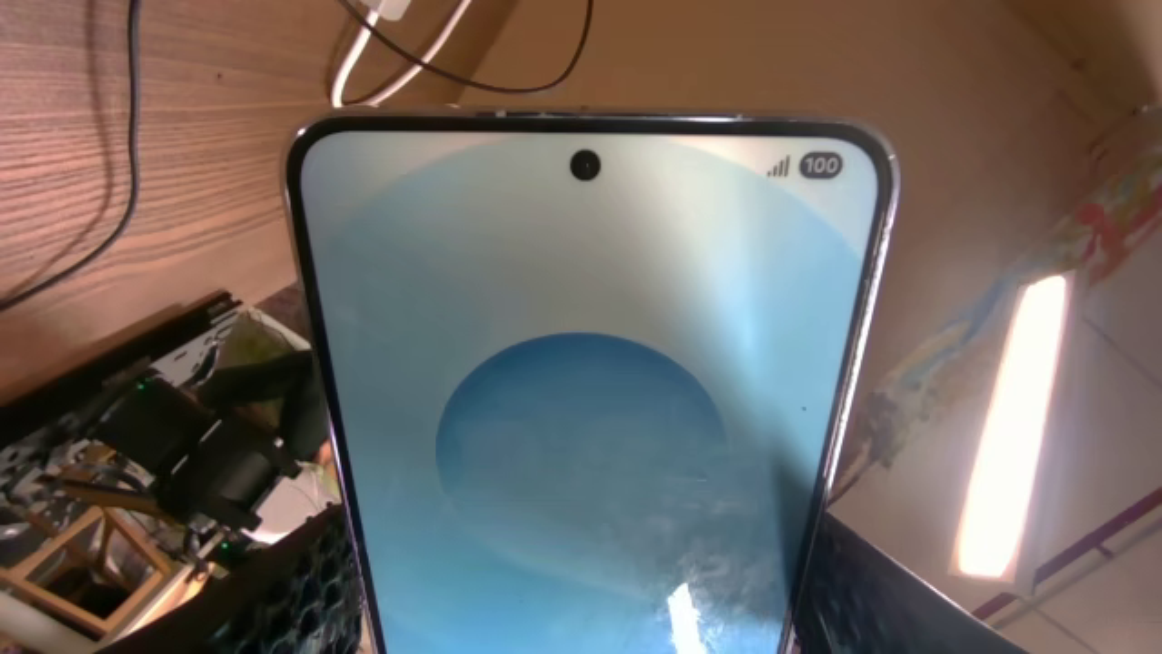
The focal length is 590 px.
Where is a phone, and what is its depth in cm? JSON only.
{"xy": [590, 278], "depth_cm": 7.3}
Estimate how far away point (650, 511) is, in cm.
8.5
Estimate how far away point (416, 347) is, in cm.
7.7
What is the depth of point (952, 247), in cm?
86.1
